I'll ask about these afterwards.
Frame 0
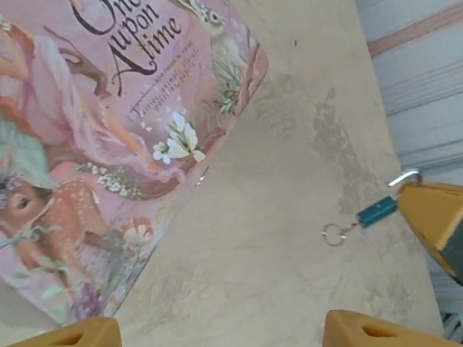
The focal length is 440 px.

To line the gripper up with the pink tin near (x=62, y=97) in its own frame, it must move 13 millimetres up.
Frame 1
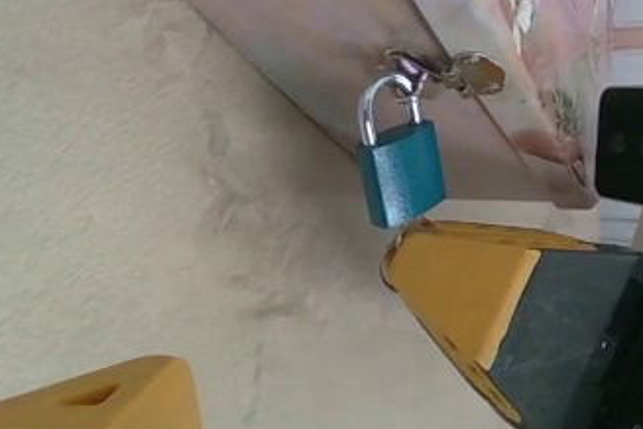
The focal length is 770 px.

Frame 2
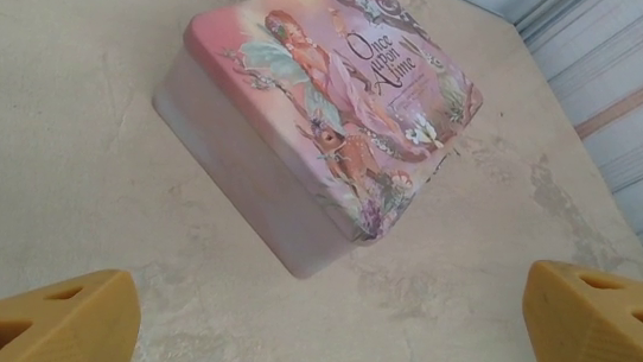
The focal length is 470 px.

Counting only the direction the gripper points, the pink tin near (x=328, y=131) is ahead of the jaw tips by 194 millimetres.
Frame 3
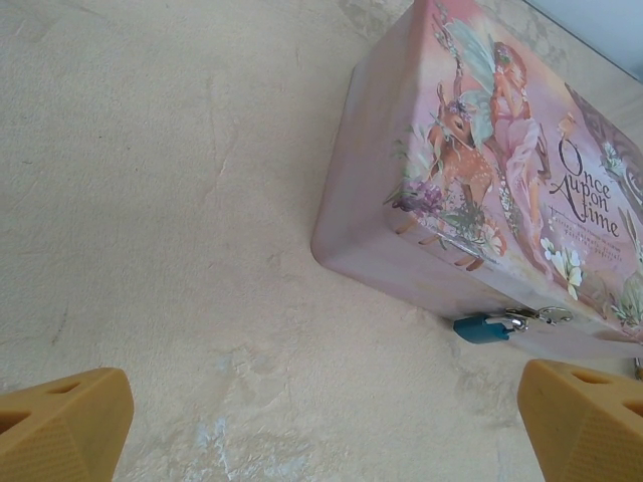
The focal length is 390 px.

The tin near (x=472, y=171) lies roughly 146 millimetres from the fingertips.
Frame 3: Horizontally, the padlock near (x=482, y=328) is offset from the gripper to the right.
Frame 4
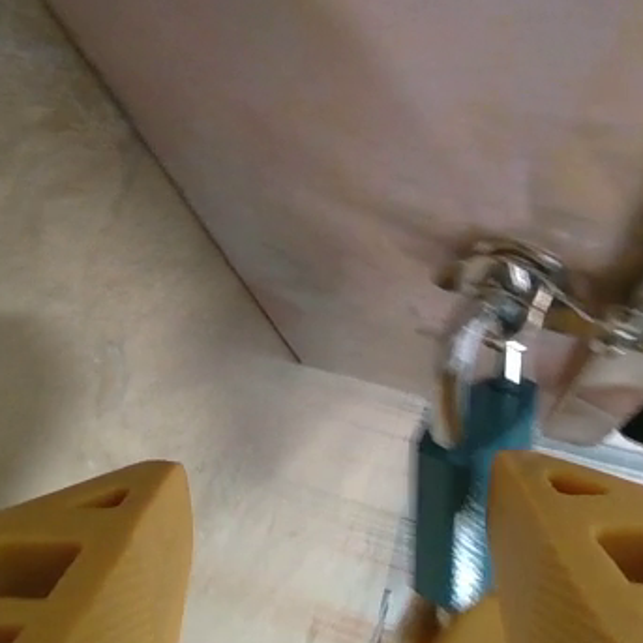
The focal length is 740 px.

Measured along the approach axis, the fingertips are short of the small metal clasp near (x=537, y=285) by 17 millimetres.
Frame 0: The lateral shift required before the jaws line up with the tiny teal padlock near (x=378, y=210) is 106 millimetres right.
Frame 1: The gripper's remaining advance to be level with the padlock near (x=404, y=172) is 116 millimetres.
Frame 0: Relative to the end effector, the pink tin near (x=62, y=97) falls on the left.
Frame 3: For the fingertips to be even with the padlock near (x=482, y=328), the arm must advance 129 millimetres.
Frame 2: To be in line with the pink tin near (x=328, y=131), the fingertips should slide 2 millimetres left.
